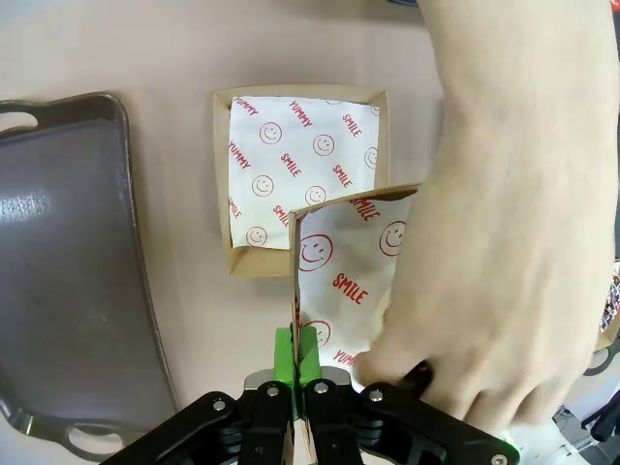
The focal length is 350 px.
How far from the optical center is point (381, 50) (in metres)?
0.276

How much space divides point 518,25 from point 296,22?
0.235 meters

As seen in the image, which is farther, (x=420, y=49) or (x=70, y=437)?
(x=70, y=437)

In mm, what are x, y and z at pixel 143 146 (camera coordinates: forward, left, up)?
(270, 136, 79)

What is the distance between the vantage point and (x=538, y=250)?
90mm

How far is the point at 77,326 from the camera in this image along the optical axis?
0.298 meters

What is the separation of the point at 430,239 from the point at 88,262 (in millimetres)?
299

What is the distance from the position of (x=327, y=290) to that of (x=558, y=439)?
0.799 metres

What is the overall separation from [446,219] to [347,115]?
0.658 feet

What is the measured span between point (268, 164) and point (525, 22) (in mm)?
234

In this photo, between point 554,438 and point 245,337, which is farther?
point 554,438

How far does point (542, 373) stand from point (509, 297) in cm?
3.9

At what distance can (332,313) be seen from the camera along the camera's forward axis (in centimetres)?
14.5

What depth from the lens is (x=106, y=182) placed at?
0.265m

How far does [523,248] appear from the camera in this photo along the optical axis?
90 millimetres

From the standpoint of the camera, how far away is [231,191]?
0.948 ft

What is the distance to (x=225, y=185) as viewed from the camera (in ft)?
0.938

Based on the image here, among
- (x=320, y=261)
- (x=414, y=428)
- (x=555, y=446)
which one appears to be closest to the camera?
(x=414, y=428)

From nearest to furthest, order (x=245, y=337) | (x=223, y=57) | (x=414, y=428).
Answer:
(x=414, y=428), (x=223, y=57), (x=245, y=337)

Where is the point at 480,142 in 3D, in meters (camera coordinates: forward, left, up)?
(0.087, -0.050, 0.027)

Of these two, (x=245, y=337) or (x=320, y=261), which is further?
(x=245, y=337)

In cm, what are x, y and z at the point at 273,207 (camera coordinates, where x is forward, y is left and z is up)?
(29.6, 2.6, 2.7)

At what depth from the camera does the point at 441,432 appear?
77 mm
